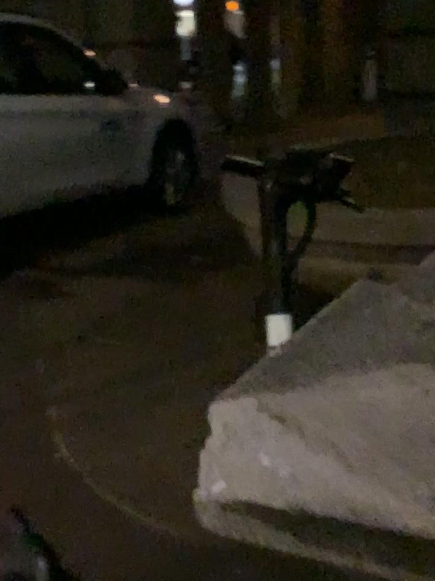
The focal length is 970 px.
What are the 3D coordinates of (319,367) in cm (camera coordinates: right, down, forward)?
(9, 7, 86)

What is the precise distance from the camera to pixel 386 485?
667mm

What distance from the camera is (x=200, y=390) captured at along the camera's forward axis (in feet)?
12.2

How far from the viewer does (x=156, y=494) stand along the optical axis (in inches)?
115

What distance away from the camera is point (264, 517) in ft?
2.25

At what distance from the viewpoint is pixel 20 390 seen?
12.4ft

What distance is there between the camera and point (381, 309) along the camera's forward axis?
3.39 ft

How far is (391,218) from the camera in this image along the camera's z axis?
292 cm

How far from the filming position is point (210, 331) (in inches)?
173

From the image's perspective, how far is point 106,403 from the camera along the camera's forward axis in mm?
3627
